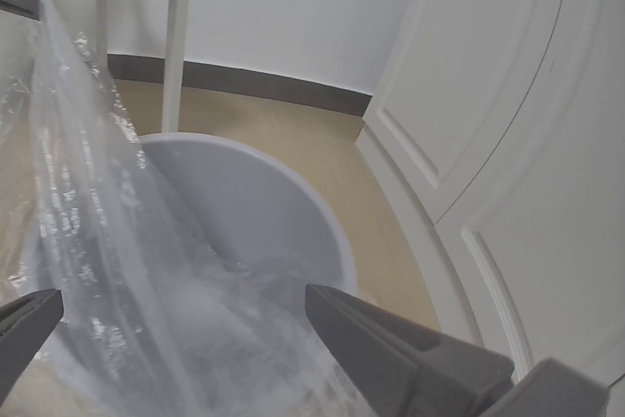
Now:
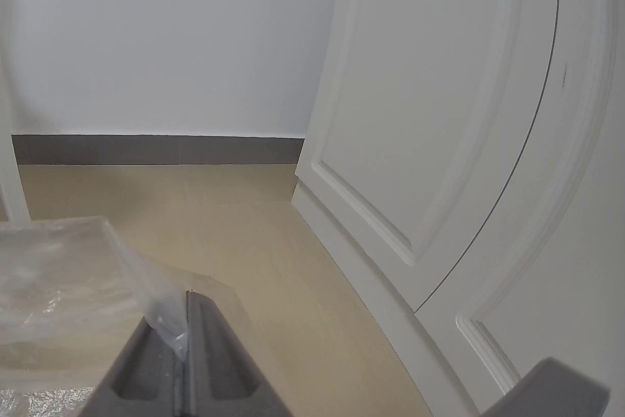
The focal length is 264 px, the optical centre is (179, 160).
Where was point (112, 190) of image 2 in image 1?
[214, 108]
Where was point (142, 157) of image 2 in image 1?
[238, 87]
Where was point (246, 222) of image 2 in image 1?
[317, 148]
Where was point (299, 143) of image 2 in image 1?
[367, 98]
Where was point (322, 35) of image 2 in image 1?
[403, 9]
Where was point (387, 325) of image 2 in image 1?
[413, 239]
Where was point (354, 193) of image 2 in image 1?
[404, 134]
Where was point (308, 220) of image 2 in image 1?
[366, 157]
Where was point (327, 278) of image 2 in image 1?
[373, 198]
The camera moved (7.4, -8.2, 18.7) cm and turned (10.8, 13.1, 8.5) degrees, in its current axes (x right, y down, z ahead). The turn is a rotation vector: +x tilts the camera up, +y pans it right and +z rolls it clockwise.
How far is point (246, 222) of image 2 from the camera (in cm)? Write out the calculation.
Same point in image 1: (317, 148)
Lens distortion: too large to triangulate
Estimated depth ≈ 57.4 cm
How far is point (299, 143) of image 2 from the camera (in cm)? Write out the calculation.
Same point in image 1: (367, 98)
Lens distortion: too large to triangulate
Estimated depth ≈ 81.3 cm
